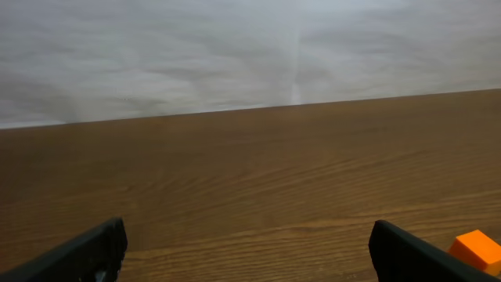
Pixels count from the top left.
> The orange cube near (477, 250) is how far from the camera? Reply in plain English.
The distance between the lens and the orange cube near (477, 250) is 214mm.
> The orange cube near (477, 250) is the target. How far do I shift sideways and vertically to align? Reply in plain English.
You point straight at the orange cube near (477, 250) after moving 195mm to the right and 103mm down.
